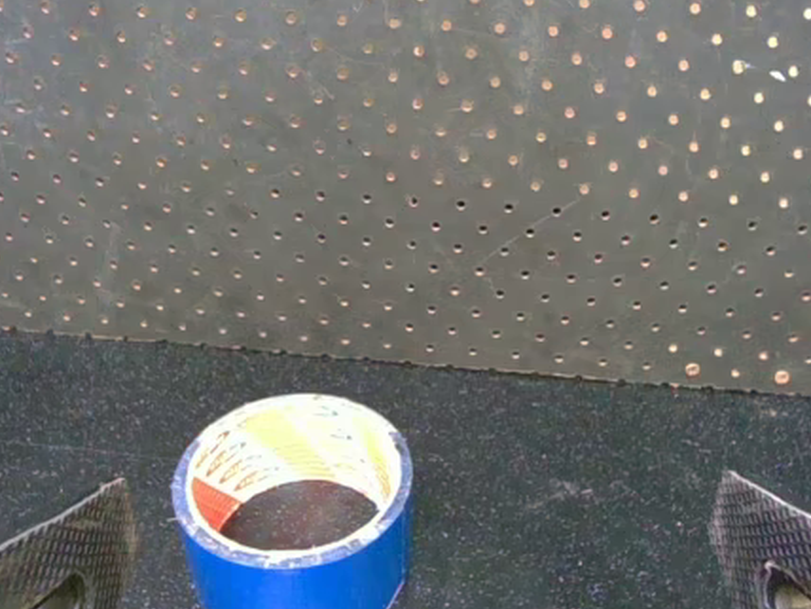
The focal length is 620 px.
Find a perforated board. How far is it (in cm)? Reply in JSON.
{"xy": [645, 164], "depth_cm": 31.3}
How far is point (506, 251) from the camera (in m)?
0.342
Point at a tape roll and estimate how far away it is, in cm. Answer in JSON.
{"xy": [290, 439], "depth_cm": 27.6}
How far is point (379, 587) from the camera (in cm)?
23.5
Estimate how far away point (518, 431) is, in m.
0.334
